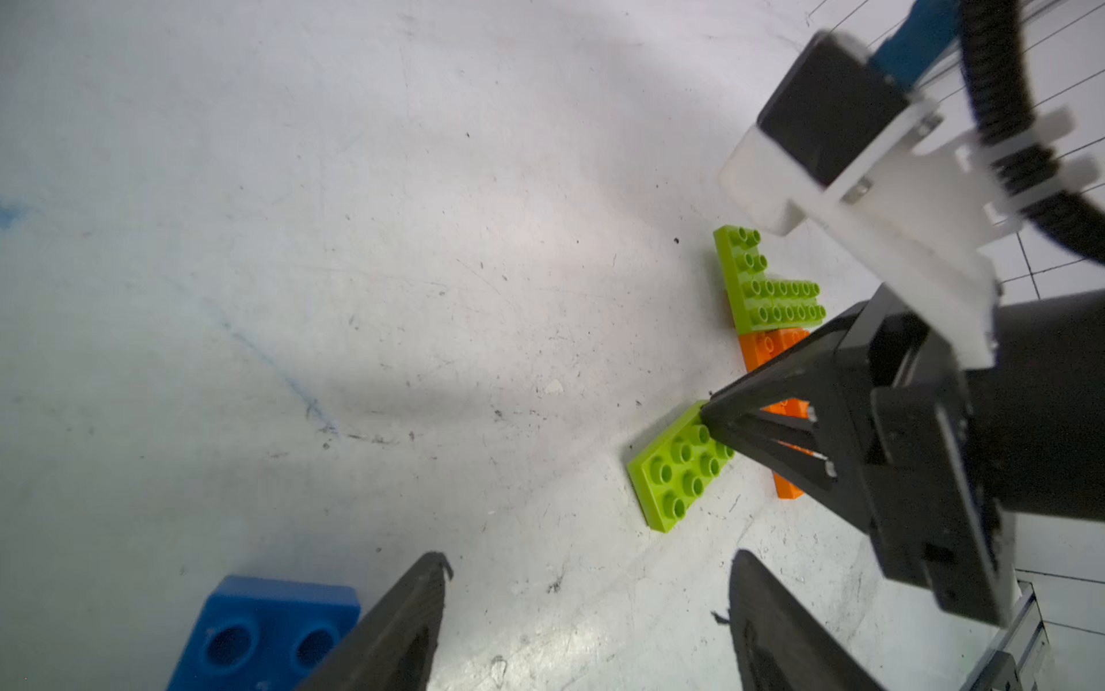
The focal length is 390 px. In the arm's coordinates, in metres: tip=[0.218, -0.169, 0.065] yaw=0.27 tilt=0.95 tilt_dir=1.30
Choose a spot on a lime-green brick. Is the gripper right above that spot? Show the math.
Lime-green brick: at (673, 471)
Where the gripper would land: (484, 539)
Error right in the picture ≈ 0.083 m
Error up in the picture ≈ 0.022 m
Picture right, in the arm's axes = (cos(yaw), sin(yaw)) = (cos(0.27), sin(0.27)) = (0.964, 0.267)
Picture up, in the arm's axes = (-sin(yaw), cos(yaw)) = (-0.267, 0.964)
Move = error right · picture right + error up · picture up = 0.083 · (0.964, 0.267) + 0.022 · (-0.267, 0.964) = (0.074, 0.043) m
New position = tip + move = (0.218, -0.169) + (0.074, 0.043) = (0.292, -0.126) m
Length of the move = √(0.074² + 0.043²) = 0.086 m
Lined up (within 0.02 m)? 0.086 ≥ 0.02, so no
